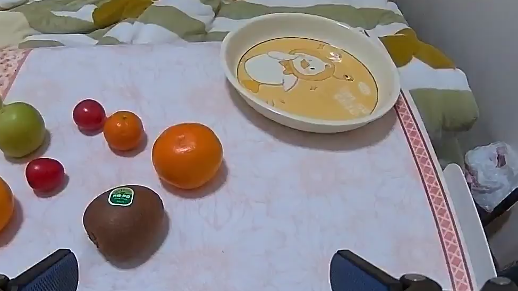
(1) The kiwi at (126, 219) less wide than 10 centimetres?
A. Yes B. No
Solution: A
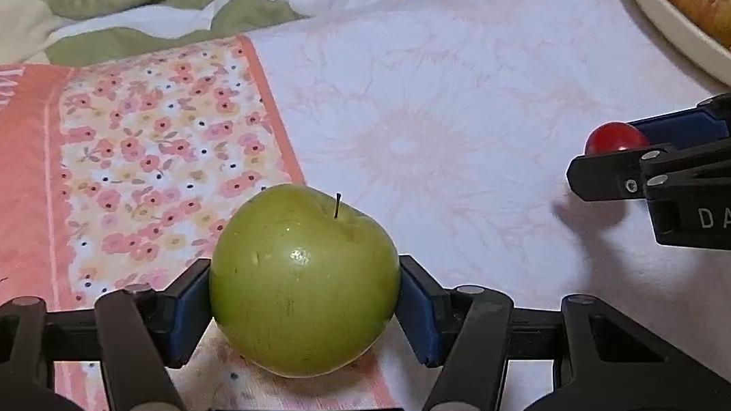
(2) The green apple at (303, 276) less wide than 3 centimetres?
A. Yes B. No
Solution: B
